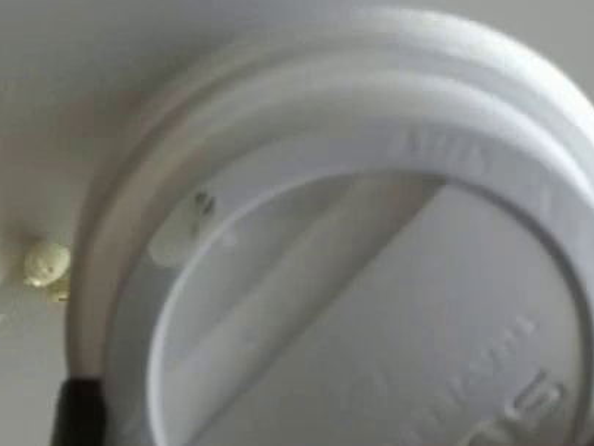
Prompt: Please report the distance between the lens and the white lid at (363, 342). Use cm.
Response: About 15 cm.

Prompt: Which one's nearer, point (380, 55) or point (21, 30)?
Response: Point (380, 55), I think.

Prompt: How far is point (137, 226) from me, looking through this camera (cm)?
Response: About 15 cm from the camera.

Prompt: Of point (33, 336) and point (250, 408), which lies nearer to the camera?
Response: I'd say point (250, 408).

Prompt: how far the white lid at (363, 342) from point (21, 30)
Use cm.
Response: Looks like 20 cm.

